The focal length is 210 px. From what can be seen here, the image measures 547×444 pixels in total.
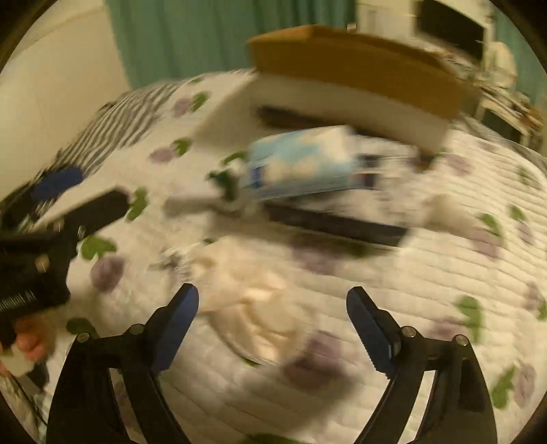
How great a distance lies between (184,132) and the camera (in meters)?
0.276

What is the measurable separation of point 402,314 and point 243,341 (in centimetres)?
11.2

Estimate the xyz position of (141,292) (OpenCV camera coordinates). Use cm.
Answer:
(-12.0, 5.7, 15.8)

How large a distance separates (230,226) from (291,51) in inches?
6.93

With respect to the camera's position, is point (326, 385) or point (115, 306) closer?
point (326, 385)

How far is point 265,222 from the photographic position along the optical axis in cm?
18.4

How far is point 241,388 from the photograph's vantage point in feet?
0.357

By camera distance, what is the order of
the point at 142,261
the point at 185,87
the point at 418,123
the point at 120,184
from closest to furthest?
the point at 418,123 < the point at 142,261 < the point at 120,184 < the point at 185,87

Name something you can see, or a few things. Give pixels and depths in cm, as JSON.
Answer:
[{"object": "pack", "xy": [301, 167], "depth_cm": 12.2}, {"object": "box", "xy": [355, 68], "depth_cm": 13.1}, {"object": "crumpled cream cloth", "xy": [253, 297], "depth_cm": 15.0}]

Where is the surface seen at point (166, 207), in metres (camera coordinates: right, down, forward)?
(-0.117, -0.023, 0.209)

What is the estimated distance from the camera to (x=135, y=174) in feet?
0.783

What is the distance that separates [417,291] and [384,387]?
7.4cm

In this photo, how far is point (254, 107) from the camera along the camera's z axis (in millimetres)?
257

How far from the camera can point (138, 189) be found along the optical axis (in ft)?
0.742

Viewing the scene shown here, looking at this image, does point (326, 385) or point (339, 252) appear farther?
point (339, 252)

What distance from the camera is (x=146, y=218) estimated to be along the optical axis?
20.6cm

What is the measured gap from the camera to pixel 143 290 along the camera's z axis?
159 mm

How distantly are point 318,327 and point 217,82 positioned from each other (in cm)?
37.2
